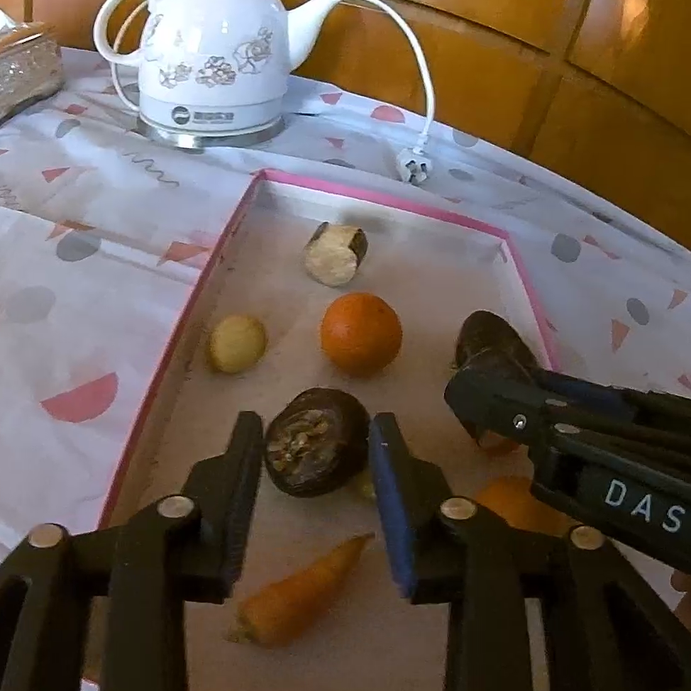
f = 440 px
- In this image, would the shallow pink-rimmed tray at pixel (366, 198) be right or left of the small pale yellow fruit at pixel (238, 345)?
= right
- What is the camera-frame offset (left/right, up/down, forward/back) of the carrot at pixel (299, 592) relative to the small pale yellow fruit at pixel (238, 345)? (in cm) A rough figure will do. Positive means left and down and forward.
= [-3, 7, -7]
- I need the image direction: is the shallow pink-rimmed tray at pixel (366, 198) up or down from the carrot in this shot?
= up
- versus the small pale yellow fruit at pixel (238, 345), is the shallow pink-rimmed tray at pixel (366, 198) farther or closer in camera depth?
= farther
- For reaching the orange at pixel (361, 334), does the carrot go up or down in the picture?
= up
- Would carrying the shallow pink-rimmed tray at pixel (366, 198) to the orange at pixel (361, 334) move it farther from the camera or closer to the camera?
= closer
- Horizontally, relative to the orange at pixel (361, 334), is the small pale yellow fruit at pixel (238, 345) left or right in the picture?
= left
